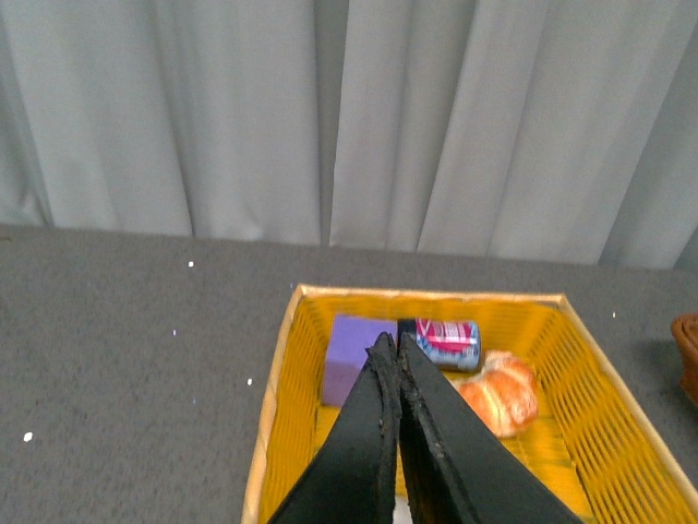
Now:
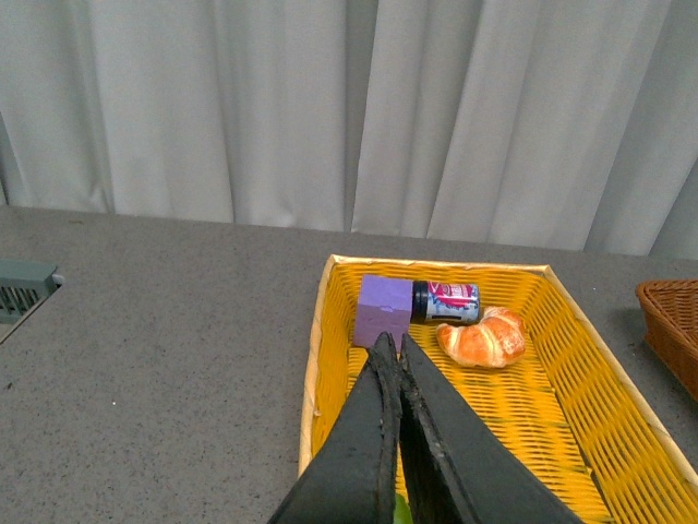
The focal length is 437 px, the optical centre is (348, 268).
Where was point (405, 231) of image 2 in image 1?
[392, 245]
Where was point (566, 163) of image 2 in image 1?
[582, 165]
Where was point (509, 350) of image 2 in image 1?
[519, 418]
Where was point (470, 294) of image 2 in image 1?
[469, 335]
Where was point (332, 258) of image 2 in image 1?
[299, 289]
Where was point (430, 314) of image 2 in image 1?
hidden
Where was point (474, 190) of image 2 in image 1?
[473, 197]
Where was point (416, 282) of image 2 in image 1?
[401, 321]
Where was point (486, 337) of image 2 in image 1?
[490, 400]
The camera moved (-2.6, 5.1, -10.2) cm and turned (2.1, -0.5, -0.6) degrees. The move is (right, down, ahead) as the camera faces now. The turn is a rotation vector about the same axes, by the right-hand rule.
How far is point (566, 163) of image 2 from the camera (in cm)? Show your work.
Match in image 1: (582, 165)
Lens distortion: small
Corrected for the turn = (582, 165) rotated by (-2.1, 0.5, 0.6) degrees = (586, 184)
Shift in y = 184 − 163 = 21 px
Pixels from centre = 184 − 268 = -84 px
Depth = (focal length × move down − pixels from centre × move ahead) / shift = (437 × 5.1 − (-84) × (-10.2)) / 21 = (2228.7 − 856.8) / 21 = 1371.9 / 21 = 65.3 cm
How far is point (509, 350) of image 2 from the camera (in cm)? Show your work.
Match in image 1: (519, 418)
Lens distortion: small
Corrected for the turn = (519, 418) rotated by (-2.1, 0.5, 0.6) degrees = (524, 439)
Shift in y = 439 − 350 = 89 px
Pixels from centre = 439 − 268 = 171 px
Depth = (focal length × move down − pixels from centre × move ahead) / shift = (437 × 5.1 − 171 × (-10.2)) / 89 = (2228.7 − (-1744.2)) / 89 = 3972.9 / 89 = 44.6 cm
